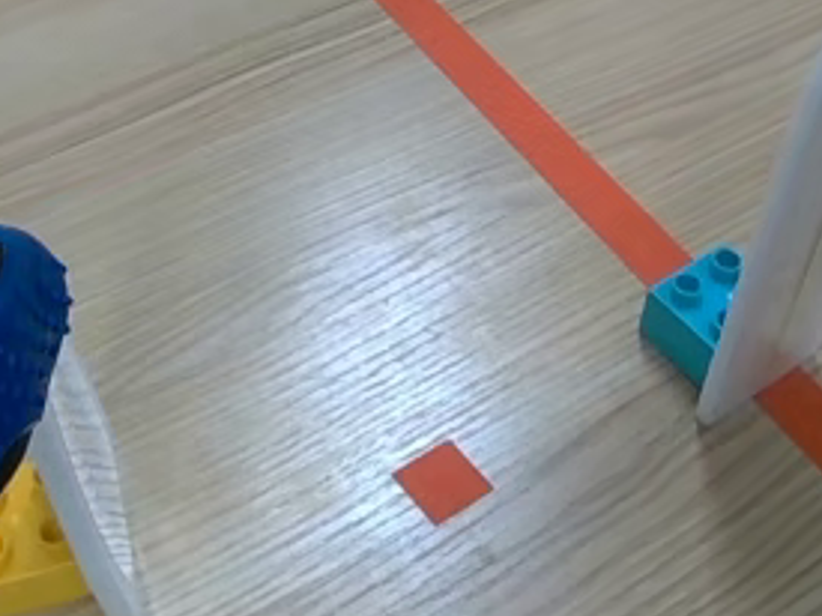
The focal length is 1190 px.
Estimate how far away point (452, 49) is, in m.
0.436
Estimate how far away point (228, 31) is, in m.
0.440
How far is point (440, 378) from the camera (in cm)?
34.2
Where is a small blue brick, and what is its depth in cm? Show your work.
Pixel: (691, 312)
Opposite edges: (669, 359), (705, 251)
Size in pixels = √((705 − 669)² + (359 − 251)²) = 114 px
Actual size ≈ 3.4 cm
Depth = focal length × actual size / size in pixels = 1190 × 3.4 / 114 = 35.5 cm
